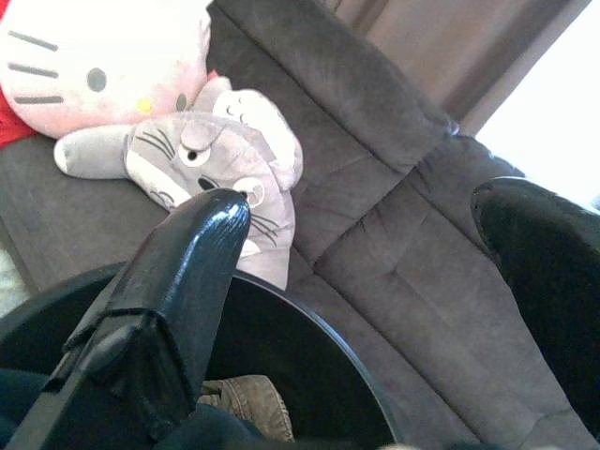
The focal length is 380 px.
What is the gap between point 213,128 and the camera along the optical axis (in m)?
0.71

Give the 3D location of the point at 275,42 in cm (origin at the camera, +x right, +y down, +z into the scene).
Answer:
(-6.6, -51.0, 110.1)

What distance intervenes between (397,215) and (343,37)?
52.4 centimetres

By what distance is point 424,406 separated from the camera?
79.5 cm

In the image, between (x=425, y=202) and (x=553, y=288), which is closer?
(x=553, y=288)

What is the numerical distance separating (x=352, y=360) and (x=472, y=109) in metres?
1.04

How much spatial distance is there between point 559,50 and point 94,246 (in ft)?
3.85

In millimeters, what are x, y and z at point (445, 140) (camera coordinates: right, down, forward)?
(376, -201, 968)

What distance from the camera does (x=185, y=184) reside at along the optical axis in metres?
0.71

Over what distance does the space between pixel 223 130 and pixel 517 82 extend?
85.1cm

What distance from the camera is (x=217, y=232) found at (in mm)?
81

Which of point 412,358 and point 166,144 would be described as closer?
point 166,144

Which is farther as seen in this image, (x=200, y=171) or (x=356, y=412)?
(x=200, y=171)

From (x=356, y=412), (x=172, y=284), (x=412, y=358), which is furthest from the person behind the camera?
(x=412, y=358)

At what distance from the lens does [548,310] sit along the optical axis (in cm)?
7.7

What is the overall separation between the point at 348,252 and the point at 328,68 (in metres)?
0.50

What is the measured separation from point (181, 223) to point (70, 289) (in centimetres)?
19.5

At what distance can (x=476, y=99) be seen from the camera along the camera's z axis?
113.6 centimetres

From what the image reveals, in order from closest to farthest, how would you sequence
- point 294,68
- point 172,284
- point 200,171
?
point 172,284, point 200,171, point 294,68

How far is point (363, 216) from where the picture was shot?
965mm

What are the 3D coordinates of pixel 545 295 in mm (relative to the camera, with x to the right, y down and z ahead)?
(51, 16, 79)

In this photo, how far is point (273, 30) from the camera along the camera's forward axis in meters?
1.11

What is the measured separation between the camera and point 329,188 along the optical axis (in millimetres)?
978
